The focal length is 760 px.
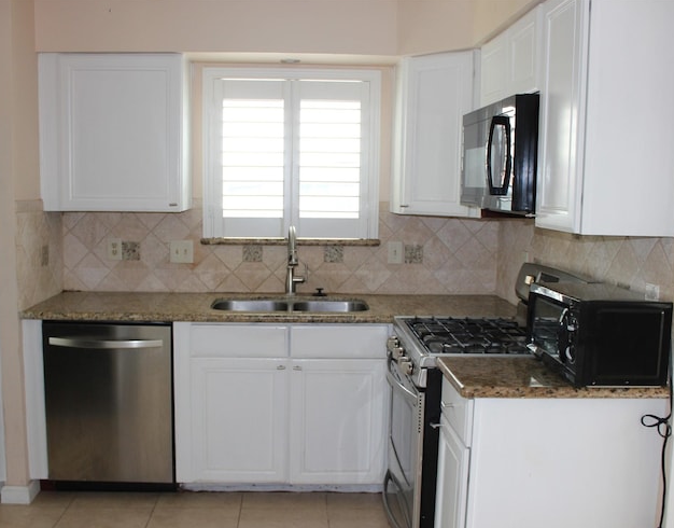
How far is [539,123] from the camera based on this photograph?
2568 mm

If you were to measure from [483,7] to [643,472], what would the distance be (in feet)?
6.22

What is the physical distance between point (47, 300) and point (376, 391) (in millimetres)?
1632

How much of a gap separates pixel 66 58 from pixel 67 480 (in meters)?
1.94

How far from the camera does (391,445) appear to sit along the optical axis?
3297 millimetres

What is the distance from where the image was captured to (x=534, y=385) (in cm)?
230

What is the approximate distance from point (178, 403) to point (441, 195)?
153 centimetres

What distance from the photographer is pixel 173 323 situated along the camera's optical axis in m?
3.38

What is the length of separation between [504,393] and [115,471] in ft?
6.53

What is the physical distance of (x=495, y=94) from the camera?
3113 millimetres

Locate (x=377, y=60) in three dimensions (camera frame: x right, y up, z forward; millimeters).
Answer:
(197, 989, 3718)

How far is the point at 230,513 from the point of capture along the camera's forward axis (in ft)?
11.1

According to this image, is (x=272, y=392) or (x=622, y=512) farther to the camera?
(x=272, y=392)

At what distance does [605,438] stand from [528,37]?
1398 millimetres

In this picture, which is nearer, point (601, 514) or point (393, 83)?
point (601, 514)

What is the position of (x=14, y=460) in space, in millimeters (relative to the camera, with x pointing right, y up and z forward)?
(-1442, -879, 3409)

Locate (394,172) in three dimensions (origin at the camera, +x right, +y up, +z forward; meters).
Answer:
(0.29, 0.45, 3.78)

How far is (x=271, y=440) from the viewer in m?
3.46

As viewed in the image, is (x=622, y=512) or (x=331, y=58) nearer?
(x=622, y=512)

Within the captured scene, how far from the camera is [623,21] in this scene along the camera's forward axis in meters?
2.20

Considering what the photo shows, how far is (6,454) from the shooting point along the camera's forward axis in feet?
11.2
